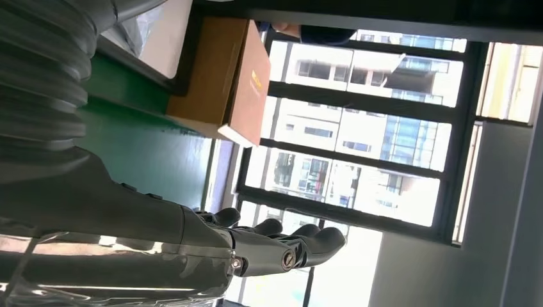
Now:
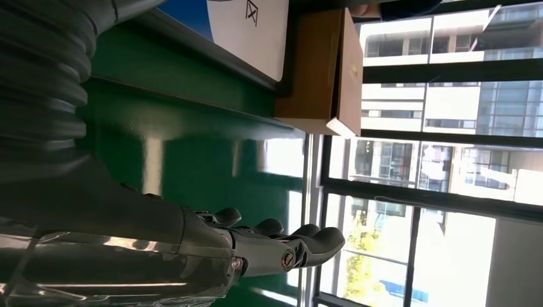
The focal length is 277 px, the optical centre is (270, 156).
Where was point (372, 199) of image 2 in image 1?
[284, 209]
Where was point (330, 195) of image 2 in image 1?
[245, 203]
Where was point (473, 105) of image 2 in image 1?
[379, 133]
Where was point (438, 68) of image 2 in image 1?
[352, 96]
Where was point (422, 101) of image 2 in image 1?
[338, 123]
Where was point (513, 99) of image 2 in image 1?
[409, 133]
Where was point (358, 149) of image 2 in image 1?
[280, 161]
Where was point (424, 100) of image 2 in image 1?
[339, 122]
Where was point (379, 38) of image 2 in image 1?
[310, 60]
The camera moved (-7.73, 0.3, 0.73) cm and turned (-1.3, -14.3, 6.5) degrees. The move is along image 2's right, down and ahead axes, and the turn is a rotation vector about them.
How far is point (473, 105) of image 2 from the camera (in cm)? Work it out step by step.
Same point in image 1: (379, 133)
Lens distortion: small
With the camera's turn undone = (379, 133) rotated by (1.3, 14.3, -6.5) degrees = (465, 104)
Shift in x = 465 - 473 = -8 px, too small to triangulate
Depth by eye ≈ 239.5 cm
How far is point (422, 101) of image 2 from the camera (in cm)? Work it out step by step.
Same point in image 1: (338, 123)
Lens distortion: small
With the camera's turn undone = (338, 123) rotated by (1.3, 14.3, -6.5) degrees = (413, 101)
Shift in x = 413 - 422 = -9 px, too small to triangulate
Depth by eye ≈ 259.7 cm
